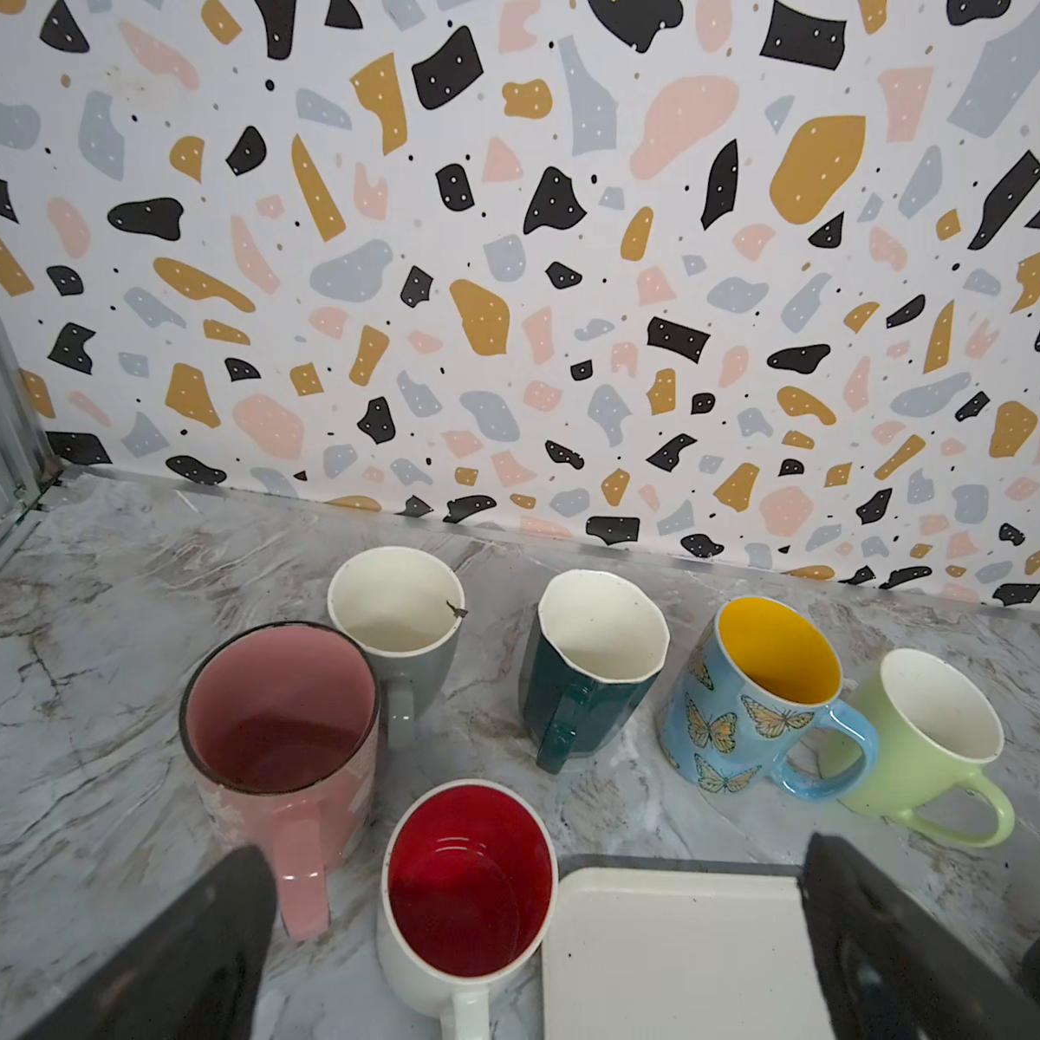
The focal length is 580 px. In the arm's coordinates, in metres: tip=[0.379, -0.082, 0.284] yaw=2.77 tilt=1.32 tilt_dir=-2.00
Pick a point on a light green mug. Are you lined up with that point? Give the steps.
Light green mug: pixel (963, 727)
Where the gripper would land if lowered vertically: below the image
Gap right in the image ≈ 0.349 m
Gap up in the image ≈ 0.187 m
Image right, in the arm's axes = (cos(yaw), sin(yaw)) = (cos(2.77), sin(2.77)) = (-0.932, 0.363)
Image up, in the arm's axes = (-sin(yaw), cos(yaw)) = (-0.363, -0.932)
Move = gap right · image right + gap up · image up = 0.349 · (-0.932, 0.363) + 0.187 · (-0.363, -0.932) = (-0.393, -0.048) m
Target = tip + move = (0.379, -0.082) + (-0.393, -0.048) = (-0.014, -0.130) m
Length of the move = √((-0.393)² + (-0.048)²) = 0.396 m
Lined up (within 0.02 m)? 0.396 ≥ 0.02, so no
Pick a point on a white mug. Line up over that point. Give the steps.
White mug: pixel (466, 890)
Where the gripper would land if lowered vertically: below the image
Gap right in the image ≈ 0.020 m
Gap up in the image ≈ 0.097 m
Image right, in the arm's axes = (cos(yaw), sin(yaw)) = (cos(2.77), sin(2.77)) = (-0.932, 0.363)
Image up, in the arm's axes = (-sin(yaw), cos(yaw)) = (-0.363, -0.932)
Move = gap right · image right + gap up · image up = 0.020 · (-0.932, 0.363) + 0.097 · (-0.363, -0.932) = (-0.054, -0.083) m
Target = tip + move = (0.379, -0.082) + (-0.054, -0.083) = (0.325, -0.165) m
Length of the move = √((-0.054)² + (-0.083)²) = 0.099 m
Lined up to begin with (within 0.02 m)? 0.099 ≥ 0.02, so no
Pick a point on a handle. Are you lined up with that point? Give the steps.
Handle: pixel (975, 782)
Where the gripper would land if lowered vertically: below the image
Gap right in the image ≈ 0.330 m
Gap up in the image ≈ 0.147 m
Image right, in the arm's axes = (cos(yaw), sin(yaw)) = (cos(2.77), sin(2.77)) = (-0.932, 0.363)
Image up, in the arm's axes = (-sin(yaw), cos(yaw)) = (-0.363, -0.932)
Move = gap right · image right + gap up · image up = 0.330 · (-0.932, 0.363) + 0.147 · (-0.363, -0.932) = (-0.361, -0.017) m
Target = tip + move = (0.379, -0.082) + (-0.361, -0.017) = (0.018, -0.099) m
Length of the move = √((-0.361)² + (-0.017)²) = 0.361 m
Lined up (within 0.02 m)? 0.361 ≥ 0.02, so no
